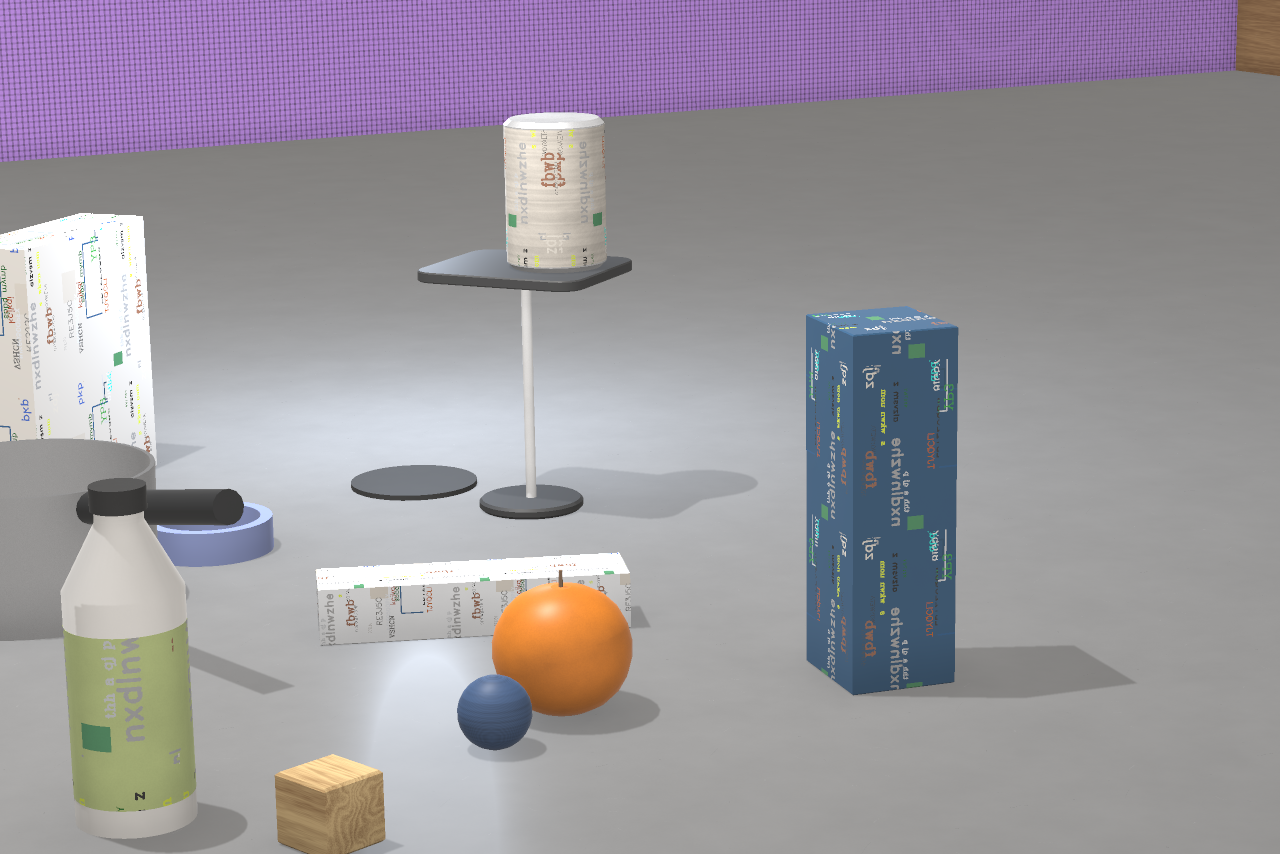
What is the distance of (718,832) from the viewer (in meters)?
1.445

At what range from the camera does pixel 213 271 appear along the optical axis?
3161mm

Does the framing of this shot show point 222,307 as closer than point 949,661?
No

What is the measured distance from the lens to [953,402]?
1639 mm

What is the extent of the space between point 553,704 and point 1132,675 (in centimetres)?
36.0

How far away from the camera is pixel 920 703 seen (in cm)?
164.2

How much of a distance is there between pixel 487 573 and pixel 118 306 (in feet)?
1.750

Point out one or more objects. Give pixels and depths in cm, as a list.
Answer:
- can (555,192): 200.7 cm
- cube (330,806): 140.8 cm

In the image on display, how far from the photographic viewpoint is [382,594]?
176.9cm

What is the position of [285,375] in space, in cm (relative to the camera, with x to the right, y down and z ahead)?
(-33.2, -4.8, 259.2)

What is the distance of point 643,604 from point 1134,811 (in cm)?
47.1

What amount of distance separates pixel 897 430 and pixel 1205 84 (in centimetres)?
344.6

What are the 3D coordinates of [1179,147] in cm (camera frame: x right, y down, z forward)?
(79.6, -41.2, 408.4)

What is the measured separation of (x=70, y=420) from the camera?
212.6 centimetres

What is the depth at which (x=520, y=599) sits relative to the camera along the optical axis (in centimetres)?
161.9

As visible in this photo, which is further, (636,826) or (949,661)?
(949,661)

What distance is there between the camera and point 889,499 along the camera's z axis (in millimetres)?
1638

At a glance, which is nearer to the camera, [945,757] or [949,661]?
[945,757]
